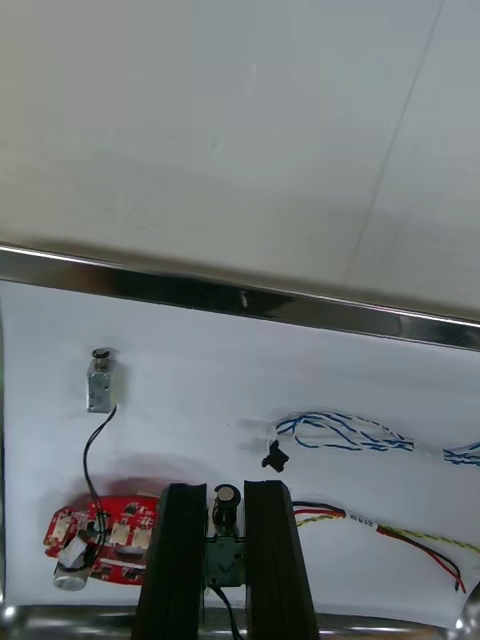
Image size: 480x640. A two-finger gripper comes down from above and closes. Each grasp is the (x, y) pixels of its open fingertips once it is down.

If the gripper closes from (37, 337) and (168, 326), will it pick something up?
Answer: No

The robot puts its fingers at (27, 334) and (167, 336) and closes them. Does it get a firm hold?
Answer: No

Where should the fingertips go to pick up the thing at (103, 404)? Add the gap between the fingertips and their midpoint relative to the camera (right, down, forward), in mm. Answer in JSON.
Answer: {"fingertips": [[65, 371], [141, 378]], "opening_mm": 32, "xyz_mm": [-54, 28, 169]}

